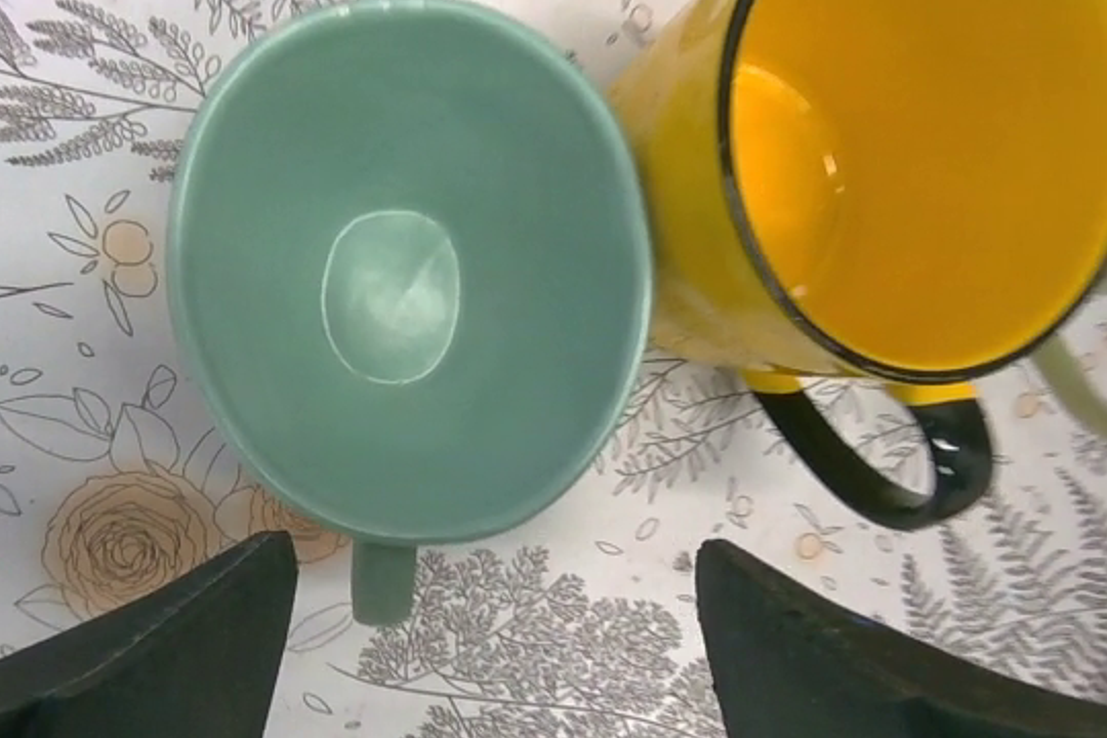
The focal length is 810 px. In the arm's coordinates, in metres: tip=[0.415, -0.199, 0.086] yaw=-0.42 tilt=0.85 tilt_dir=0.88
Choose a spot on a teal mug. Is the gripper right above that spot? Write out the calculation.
Teal mug: pixel (415, 267)
Going straight down, the gripper lands at: (491, 554)
Offset right in the picture ≈ -0.003 m
Offset up in the picture ≈ 0.061 m
Picture right, in the arm's axes = (cos(yaw), sin(yaw)) = (cos(-0.42), sin(-0.42)) = (0.913, -0.408)
Picture up, in the arm's axes = (-sin(yaw), cos(yaw)) = (0.408, 0.913)
Move = offset right · picture right + offset up · picture up = -0.003 · (0.913, -0.408) + 0.061 · (0.408, 0.913) = (0.022, 0.057) m
Target = tip + move = (0.415, -0.199) + (0.022, 0.057) = (0.437, -0.142) m
Length of the move = √(0.022² + 0.057²) = 0.061 m
Lined up (within 0.02 m)? 0.061 ≥ 0.02, so no
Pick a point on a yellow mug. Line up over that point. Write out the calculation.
Yellow mug: pixel (888, 148)
Going straight down, the gripper lands at: (491, 554)
Offset right in the picture ≈ 0.101 m
Offset up in the picture ≈ 0.089 m
Picture right, in the arm's axes = (cos(yaw), sin(yaw)) = (cos(-0.42), sin(-0.42)) = (0.913, -0.408)
Picture up, in the arm's axes = (-sin(yaw), cos(yaw)) = (0.408, 0.913)
Move = offset right · picture right + offset up · picture up = 0.101 · (0.913, -0.408) + 0.089 · (0.408, 0.913) = (0.129, 0.040) m
Target = tip + move = (0.415, -0.199) + (0.129, 0.040) = (0.544, -0.159) m
Length of the move = √(0.129² + 0.040²) = 0.135 m
Lined up before moving (within 0.02 m)? 0.135 ≥ 0.02, so no
